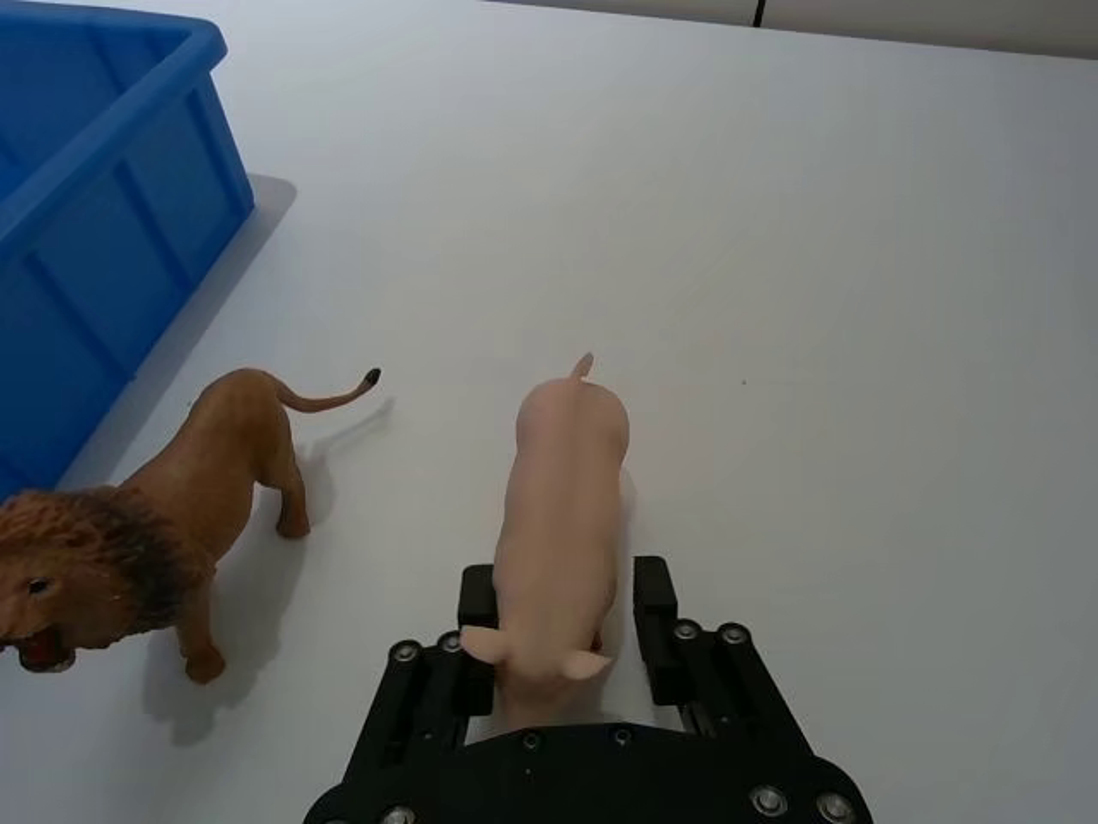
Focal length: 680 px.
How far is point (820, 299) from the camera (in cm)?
26.1
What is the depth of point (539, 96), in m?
0.35
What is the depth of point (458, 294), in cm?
26.2
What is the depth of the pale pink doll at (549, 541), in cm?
17.0
